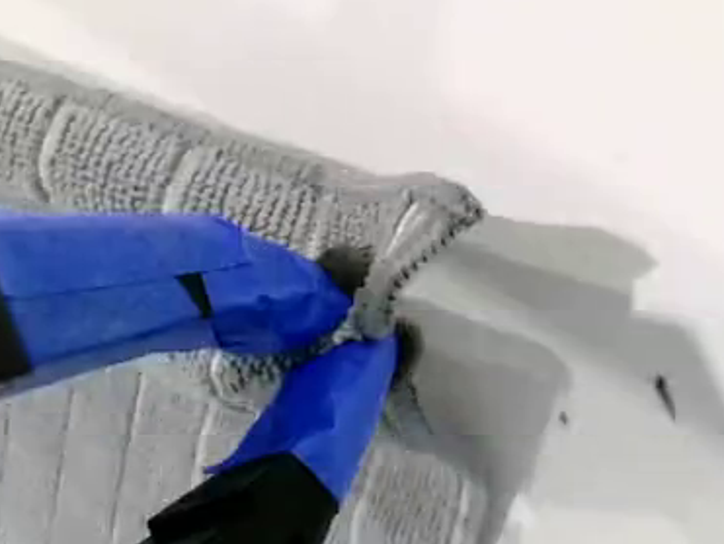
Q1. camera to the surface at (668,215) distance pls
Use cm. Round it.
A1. Approx. 16cm

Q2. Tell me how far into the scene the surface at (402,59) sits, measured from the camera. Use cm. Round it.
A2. Approx. 18cm

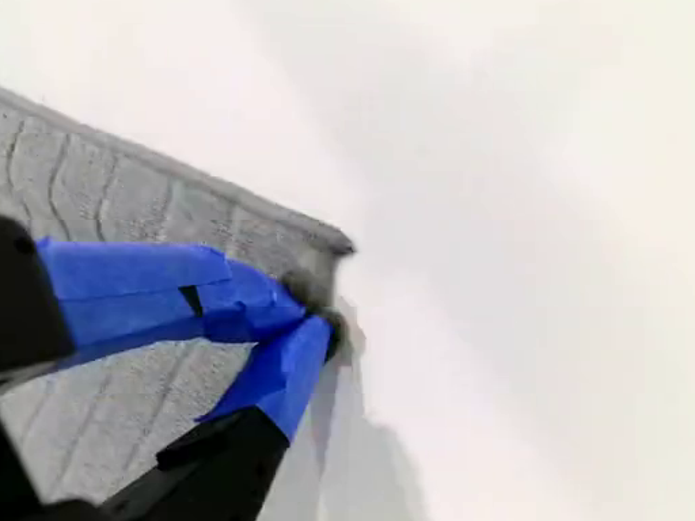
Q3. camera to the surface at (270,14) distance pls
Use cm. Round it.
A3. Approx. 16cm

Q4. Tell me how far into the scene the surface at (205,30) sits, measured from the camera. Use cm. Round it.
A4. Approx. 17cm

